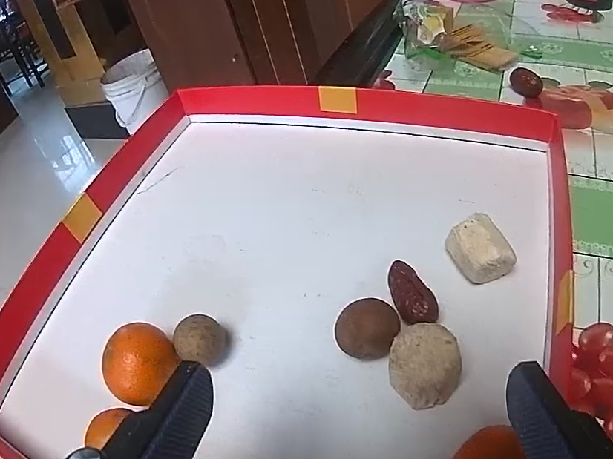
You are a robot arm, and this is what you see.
teleop here, will the crumbly cream block near column 479, row 250 fit between the pads at 40 mm open?
Yes.

hey which is further back, the crumbly cream block near column 479, row 250 or the glossy orange near column 138, row 360
The crumbly cream block.

Planning a pinch grasp on the smooth brown round fruit near column 366, row 328: how wide is it in millimetres?
23 mm.

How far apart are the wrinkled red date near column 413, row 292 and the red-walled tray near column 564, row 217 in real space, point to point in millimetres?
78 mm.

depth from camera for the dull brown ball near column 200, row 337
Give it in millimetres.
174 mm.

Depth reading at the red-walled tray near column 564, row 217 in millimetres?
192 mm.

